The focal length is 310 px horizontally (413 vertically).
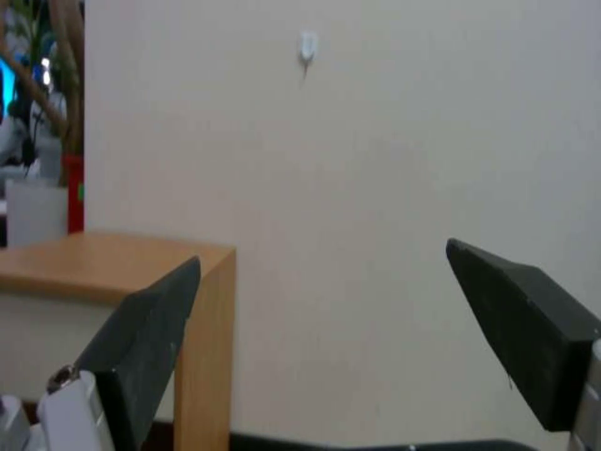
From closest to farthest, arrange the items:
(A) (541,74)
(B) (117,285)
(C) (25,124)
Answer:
(B) (117,285) < (A) (541,74) < (C) (25,124)

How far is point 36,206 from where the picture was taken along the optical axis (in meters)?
1.045

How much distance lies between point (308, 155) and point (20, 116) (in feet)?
7.011

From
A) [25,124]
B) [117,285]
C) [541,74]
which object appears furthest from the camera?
[25,124]

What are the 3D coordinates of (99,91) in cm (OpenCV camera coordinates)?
(-53.7, -26.7, 80.4)

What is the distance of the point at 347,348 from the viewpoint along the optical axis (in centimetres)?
85.2

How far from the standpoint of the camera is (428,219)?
2.620 feet

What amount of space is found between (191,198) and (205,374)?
0.365m

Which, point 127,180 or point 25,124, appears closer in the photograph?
point 127,180

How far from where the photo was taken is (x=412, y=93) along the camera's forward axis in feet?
2.504

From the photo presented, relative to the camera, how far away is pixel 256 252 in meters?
0.829

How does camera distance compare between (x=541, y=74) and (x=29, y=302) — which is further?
(x=541, y=74)

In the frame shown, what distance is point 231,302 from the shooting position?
31.41 inches

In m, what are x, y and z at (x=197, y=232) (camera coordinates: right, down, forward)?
(-0.283, 0.015, 0.829)

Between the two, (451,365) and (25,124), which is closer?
(451,365)

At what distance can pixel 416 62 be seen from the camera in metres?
0.754

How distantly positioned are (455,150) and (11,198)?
139.4 cm

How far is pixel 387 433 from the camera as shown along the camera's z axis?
0.882m

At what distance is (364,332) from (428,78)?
1.717 ft

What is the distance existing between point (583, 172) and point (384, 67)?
1.791 ft

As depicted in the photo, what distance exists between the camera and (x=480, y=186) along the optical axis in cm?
78.3

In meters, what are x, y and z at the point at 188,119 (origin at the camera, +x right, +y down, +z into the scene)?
(-0.298, -0.207, 0.798)

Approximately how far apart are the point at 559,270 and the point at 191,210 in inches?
38.81
